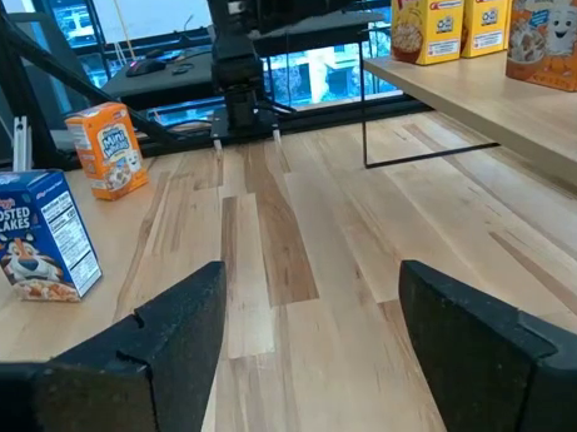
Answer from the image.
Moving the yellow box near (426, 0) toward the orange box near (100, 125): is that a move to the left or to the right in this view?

left

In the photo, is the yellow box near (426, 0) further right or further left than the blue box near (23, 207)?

right

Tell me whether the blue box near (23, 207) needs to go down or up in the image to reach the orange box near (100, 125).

up

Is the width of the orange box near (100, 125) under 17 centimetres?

yes

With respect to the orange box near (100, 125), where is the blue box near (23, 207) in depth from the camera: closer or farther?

closer

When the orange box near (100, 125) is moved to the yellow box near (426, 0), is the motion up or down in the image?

up

